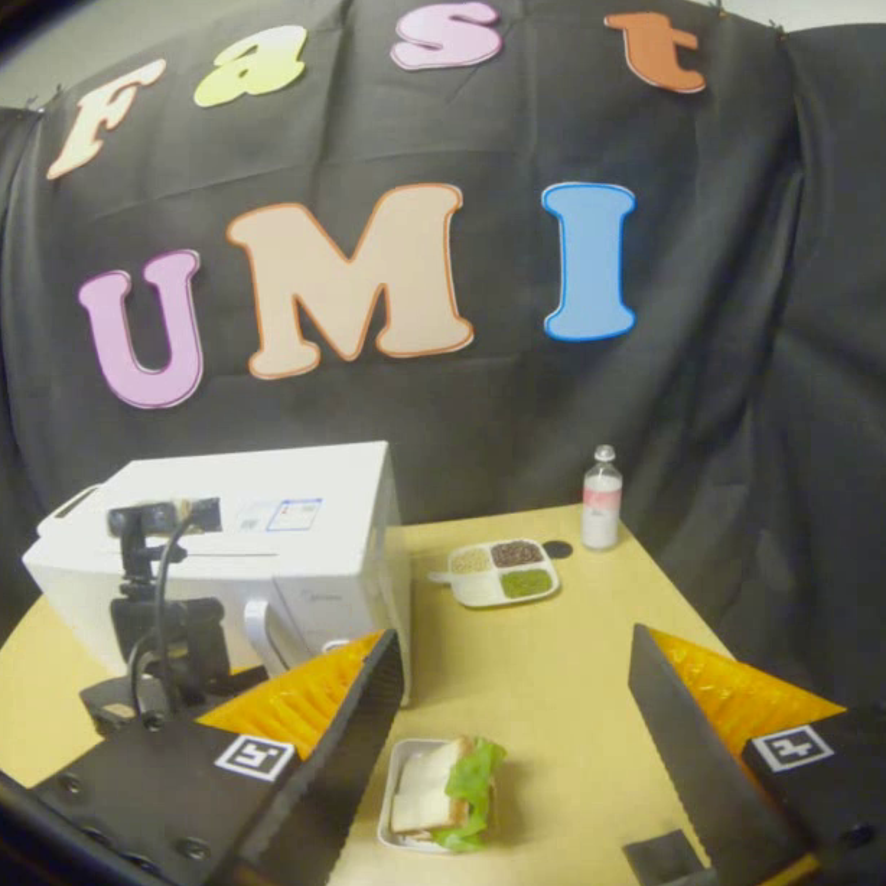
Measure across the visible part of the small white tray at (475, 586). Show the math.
Real size ≈ 17.4 cm
Edge pixels: (437, 582), (551, 565)
Size in pixels = √((551 − 437)² + (582 − 565)²) = 115 px
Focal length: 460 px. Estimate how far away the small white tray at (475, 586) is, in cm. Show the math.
Distance from the camera = focal length × real size / size in pixels = 460 × 17.4 / 115 = 69.6 cm
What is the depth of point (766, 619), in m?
0.884
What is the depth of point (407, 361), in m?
0.712
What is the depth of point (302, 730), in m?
0.078
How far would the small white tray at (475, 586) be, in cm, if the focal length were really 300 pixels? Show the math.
Distance from the camera = focal length × real size / size in pixels = 300 × 17.4 / 115 = 45.4 cm
